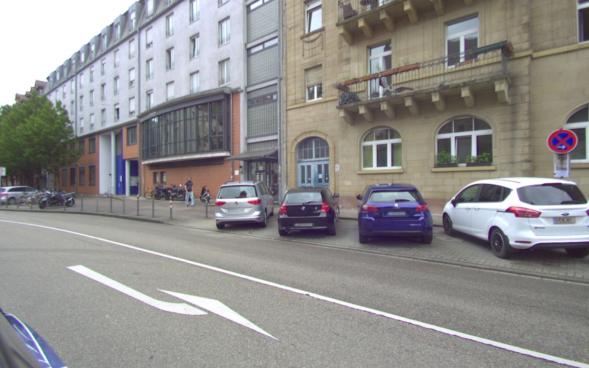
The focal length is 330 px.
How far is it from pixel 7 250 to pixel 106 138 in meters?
34.1

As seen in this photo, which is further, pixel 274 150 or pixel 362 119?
pixel 274 150

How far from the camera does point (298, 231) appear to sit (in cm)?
914

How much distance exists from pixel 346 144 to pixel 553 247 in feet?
33.2

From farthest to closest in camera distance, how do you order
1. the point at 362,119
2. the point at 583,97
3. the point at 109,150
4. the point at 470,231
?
the point at 109,150 → the point at 362,119 → the point at 583,97 → the point at 470,231

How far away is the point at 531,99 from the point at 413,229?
719cm

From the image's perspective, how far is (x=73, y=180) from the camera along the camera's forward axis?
1702 inches

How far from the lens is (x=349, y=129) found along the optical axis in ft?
49.9

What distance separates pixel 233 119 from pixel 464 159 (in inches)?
561

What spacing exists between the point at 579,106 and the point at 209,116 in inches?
747

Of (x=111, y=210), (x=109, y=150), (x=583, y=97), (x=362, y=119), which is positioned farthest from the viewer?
(x=109, y=150)

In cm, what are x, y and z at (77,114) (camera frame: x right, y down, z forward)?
(-2826, -884, 4205)

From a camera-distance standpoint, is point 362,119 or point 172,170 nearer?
point 362,119

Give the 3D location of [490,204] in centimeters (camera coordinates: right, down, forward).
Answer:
(421, 43, 701)

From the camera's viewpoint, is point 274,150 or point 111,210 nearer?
point 274,150

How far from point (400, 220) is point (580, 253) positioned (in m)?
3.37

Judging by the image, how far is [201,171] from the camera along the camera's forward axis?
937 inches

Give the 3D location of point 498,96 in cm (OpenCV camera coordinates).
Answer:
(713, -299, 1139)

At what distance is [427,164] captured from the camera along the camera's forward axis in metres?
12.9

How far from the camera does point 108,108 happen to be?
35.3 metres

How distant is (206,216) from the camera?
49.1 ft

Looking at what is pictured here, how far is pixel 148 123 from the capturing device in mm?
27501

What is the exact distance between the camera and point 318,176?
17325mm
